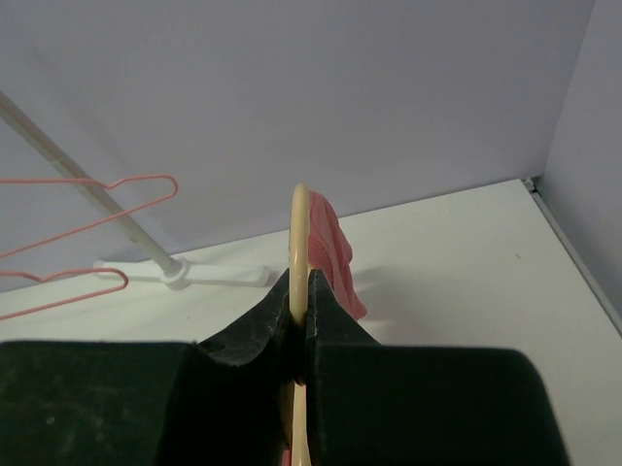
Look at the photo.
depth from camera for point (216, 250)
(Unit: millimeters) 728
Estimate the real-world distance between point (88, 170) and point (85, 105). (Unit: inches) 4.6
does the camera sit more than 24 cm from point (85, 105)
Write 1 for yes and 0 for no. 1
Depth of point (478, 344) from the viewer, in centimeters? 51.7
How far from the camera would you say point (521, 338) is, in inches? 20.1
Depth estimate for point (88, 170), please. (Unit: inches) 22.8
